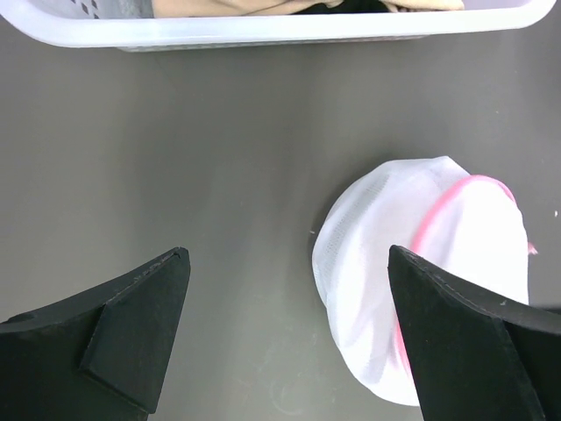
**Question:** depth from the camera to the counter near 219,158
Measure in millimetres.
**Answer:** 289 millimeters.

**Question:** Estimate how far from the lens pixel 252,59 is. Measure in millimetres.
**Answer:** 292 millimeters.

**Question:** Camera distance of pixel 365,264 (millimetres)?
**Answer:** 249 millimeters.

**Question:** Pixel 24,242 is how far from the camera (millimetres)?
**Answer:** 260 millimeters.

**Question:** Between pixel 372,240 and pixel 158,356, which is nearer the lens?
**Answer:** Pixel 158,356.

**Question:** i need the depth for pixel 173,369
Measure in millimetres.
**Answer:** 286 millimeters.

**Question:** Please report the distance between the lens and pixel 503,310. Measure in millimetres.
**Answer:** 78 millimeters.

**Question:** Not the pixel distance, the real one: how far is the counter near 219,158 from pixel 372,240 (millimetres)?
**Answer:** 141 millimeters.

